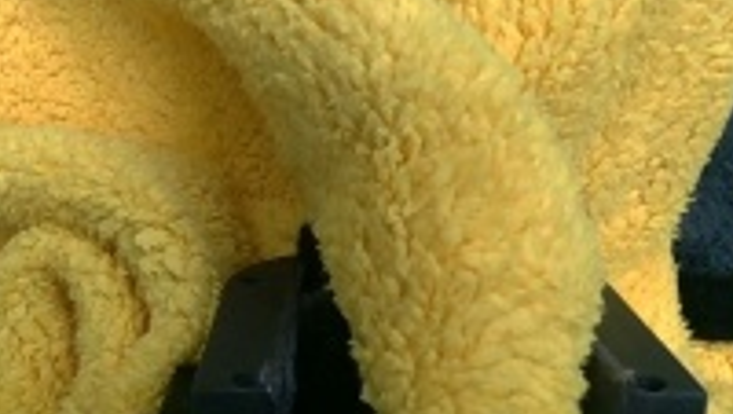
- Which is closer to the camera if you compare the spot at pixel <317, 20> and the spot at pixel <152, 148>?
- The spot at pixel <317, 20>
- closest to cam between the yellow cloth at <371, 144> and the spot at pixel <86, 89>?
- The yellow cloth at <371, 144>
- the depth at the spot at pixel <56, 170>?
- 9.5 cm
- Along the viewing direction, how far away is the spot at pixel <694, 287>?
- 11.9 cm
